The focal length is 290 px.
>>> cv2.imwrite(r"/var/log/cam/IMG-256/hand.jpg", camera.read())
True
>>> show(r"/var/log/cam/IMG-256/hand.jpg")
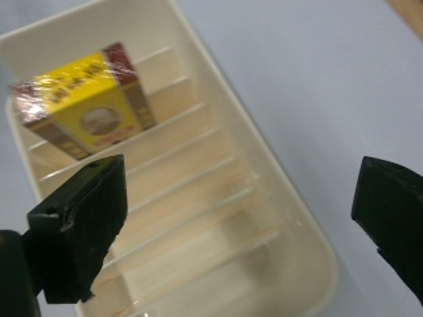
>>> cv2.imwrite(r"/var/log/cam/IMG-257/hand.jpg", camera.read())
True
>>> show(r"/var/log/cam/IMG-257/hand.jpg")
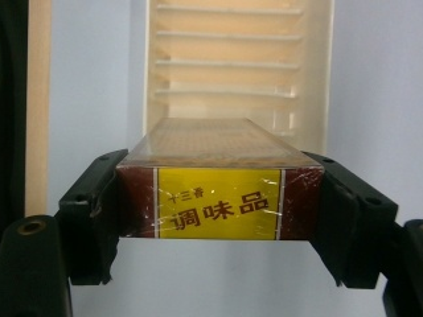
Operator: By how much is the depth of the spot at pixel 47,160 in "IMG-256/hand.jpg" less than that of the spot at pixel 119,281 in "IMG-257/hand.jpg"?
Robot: 10.0 cm
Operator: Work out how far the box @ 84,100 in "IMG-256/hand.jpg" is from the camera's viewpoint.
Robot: 14.0 cm
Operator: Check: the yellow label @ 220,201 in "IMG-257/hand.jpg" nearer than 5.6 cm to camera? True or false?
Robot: False
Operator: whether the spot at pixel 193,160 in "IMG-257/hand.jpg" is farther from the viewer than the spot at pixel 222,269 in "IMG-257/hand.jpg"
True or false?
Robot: False
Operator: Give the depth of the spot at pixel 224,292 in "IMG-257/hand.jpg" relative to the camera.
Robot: 32.5 cm
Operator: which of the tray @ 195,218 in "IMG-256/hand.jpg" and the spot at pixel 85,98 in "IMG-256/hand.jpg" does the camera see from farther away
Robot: The tray @ 195,218 in "IMG-256/hand.jpg"
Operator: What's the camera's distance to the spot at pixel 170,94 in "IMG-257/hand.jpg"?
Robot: 25.9 cm
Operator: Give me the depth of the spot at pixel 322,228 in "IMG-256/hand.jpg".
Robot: 24.3 cm
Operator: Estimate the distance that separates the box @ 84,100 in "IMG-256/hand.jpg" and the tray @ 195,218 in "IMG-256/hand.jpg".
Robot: 12.3 cm
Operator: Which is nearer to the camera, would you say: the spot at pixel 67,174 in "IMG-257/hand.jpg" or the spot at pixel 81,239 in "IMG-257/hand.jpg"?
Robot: The spot at pixel 81,239 in "IMG-257/hand.jpg"
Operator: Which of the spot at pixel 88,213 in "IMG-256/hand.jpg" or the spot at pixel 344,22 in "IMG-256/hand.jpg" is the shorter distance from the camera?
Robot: The spot at pixel 88,213 in "IMG-256/hand.jpg"
